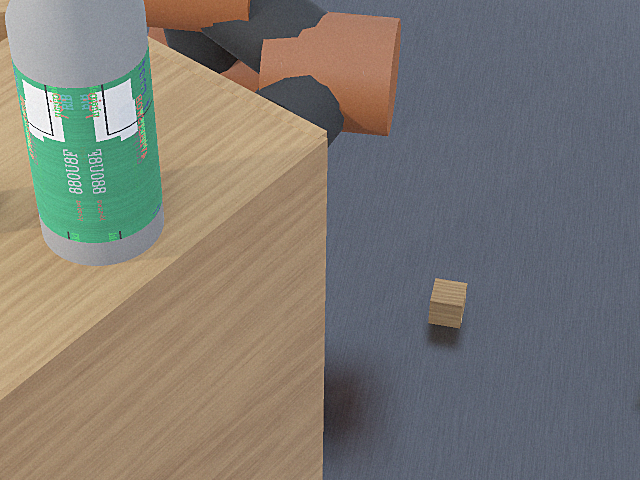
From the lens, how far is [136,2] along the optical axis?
23.94 inches

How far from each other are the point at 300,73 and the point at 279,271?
0.469 meters

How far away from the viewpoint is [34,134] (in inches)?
24.92

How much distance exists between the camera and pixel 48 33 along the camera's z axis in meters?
0.590

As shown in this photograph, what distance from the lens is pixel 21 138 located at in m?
0.743

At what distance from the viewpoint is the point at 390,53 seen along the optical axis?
120.6 centimetres

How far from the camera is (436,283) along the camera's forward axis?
1.354m

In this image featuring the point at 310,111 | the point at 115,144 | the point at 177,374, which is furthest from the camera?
the point at 310,111

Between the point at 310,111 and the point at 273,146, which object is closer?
the point at 273,146

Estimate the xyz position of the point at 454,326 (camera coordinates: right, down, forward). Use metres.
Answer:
(0.125, 0.080, 1.354)

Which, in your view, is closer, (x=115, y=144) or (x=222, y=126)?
(x=115, y=144)

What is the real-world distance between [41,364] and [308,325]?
0.732 ft

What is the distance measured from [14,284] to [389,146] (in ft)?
2.961

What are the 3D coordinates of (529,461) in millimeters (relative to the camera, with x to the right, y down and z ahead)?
(179, 189, 1246)

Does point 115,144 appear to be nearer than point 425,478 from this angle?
Yes

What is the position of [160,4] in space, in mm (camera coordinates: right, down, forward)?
(-133, -196, 1213)

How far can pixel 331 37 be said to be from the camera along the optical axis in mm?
1214

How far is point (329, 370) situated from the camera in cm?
131.7

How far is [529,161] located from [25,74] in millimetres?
975

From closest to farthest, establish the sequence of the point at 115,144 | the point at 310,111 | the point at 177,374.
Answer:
the point at 115,144
the point at 177,374
the point at 310,111

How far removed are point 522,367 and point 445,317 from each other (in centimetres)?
8.5

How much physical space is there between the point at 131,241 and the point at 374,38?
57.8cm

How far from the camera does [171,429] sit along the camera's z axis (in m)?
0.754
